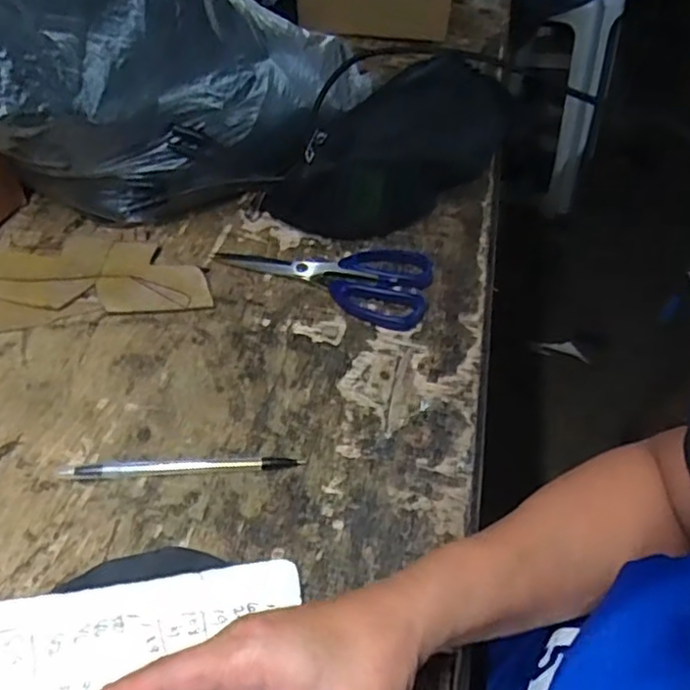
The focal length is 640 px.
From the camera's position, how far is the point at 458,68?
2.114 ft

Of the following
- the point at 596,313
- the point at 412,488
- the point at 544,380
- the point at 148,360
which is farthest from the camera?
the point at 596,313

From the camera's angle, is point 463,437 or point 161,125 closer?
point 463,437

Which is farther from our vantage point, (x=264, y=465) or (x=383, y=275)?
(x=383, y=275)

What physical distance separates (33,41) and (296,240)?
0.831 feet

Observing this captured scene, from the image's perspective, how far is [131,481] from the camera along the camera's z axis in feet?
1.375

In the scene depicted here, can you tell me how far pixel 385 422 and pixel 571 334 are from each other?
46.19 inches

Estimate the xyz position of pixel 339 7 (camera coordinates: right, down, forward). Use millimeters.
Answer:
(-8, -469, 876)

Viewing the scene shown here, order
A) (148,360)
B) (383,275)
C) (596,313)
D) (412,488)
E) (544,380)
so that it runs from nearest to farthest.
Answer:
(412,488) → (148,360) → (383,275) → (544,380) → (596,313)

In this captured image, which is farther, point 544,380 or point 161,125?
point 544,380

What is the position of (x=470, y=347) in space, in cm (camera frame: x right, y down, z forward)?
(9.9, 0.2, 50.6)

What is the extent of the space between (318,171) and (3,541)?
0.354m

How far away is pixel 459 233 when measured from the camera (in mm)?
599

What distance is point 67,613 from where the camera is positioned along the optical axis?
0.357 metres

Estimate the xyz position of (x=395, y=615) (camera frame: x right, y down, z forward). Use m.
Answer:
(0.022, 0.114, 0.276)

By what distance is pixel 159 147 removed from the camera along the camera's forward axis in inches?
20.61

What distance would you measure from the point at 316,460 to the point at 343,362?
8.8 cm

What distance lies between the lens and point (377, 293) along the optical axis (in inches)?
21.09

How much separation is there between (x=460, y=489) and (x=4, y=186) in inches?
19.10

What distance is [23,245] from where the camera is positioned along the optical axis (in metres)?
0.566

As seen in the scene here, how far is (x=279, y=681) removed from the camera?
25.6cm

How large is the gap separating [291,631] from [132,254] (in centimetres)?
38.4

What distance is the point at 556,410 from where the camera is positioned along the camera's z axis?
1347mm
